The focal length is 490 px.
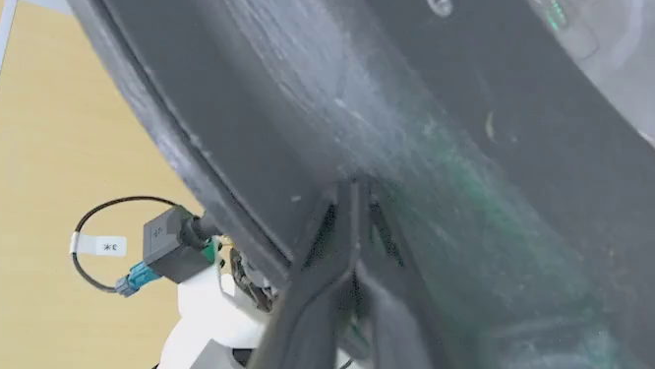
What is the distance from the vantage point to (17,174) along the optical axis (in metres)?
0.853

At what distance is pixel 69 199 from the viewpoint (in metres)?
0.879

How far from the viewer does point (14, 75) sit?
2.716 feet

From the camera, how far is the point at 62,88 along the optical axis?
822 mm

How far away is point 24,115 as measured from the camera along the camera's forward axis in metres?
0.843
